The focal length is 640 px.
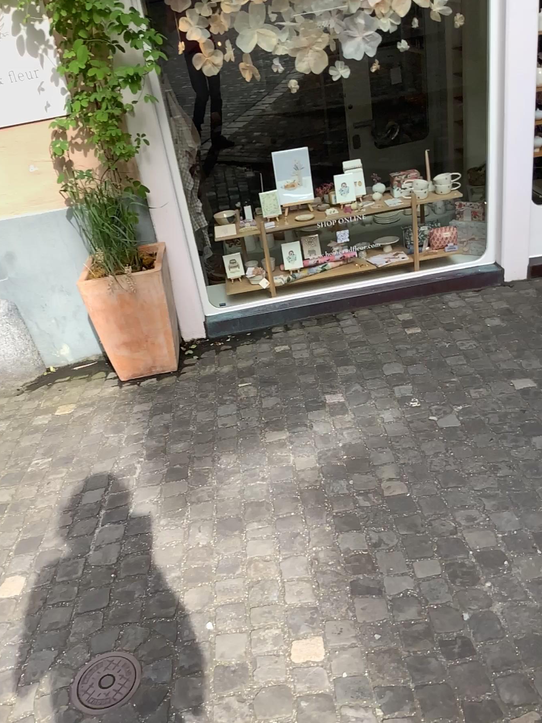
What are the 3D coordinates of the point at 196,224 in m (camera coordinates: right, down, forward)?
(-0.53, -0.98, 4.57)

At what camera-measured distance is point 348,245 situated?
4.28m

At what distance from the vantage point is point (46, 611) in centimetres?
203

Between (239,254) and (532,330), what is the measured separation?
187cm

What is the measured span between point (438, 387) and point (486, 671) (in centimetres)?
149

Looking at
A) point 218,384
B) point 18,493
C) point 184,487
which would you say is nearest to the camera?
point 184,487

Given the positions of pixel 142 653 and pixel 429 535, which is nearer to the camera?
pixel 142 653

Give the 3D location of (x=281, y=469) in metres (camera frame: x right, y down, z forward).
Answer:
(0.04, 0.42, 2.54)

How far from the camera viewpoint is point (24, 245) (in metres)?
3.49

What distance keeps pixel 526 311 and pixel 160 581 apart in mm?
2466

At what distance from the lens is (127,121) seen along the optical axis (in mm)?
3248

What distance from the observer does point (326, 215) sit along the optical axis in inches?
156

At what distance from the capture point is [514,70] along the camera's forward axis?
3.31m

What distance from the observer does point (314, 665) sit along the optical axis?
67.0 inches

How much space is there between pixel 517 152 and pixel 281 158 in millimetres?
1376

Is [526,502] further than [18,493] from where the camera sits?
No

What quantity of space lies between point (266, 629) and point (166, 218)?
294cm

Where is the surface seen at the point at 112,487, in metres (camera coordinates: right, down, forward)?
(-0.64, 0.51, 2.61)

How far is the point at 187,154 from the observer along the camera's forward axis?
184 inches

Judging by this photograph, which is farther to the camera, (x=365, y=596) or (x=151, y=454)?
(x=151, y=454)

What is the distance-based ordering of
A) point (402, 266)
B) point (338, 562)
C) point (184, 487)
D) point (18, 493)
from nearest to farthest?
point (338, 562), point (184, 487), point (18, 493), point (402, 266)

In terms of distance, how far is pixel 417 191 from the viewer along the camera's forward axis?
154 inches

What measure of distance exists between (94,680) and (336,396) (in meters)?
1.64
